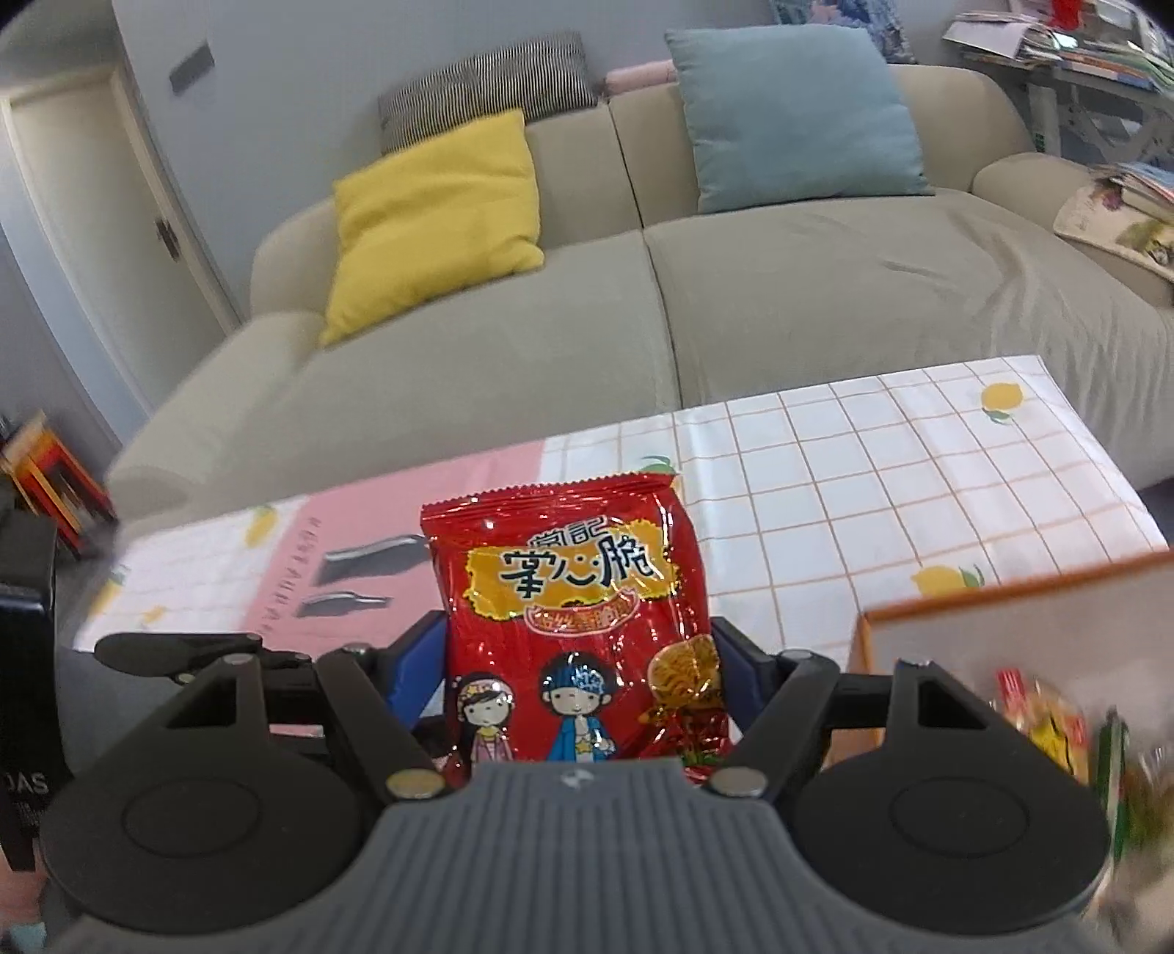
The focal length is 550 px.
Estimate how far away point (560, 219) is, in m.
0.982
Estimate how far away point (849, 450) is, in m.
0.379
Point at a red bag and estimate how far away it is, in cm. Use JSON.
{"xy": [580, 643], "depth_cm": 12.7}
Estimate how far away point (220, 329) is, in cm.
247.2
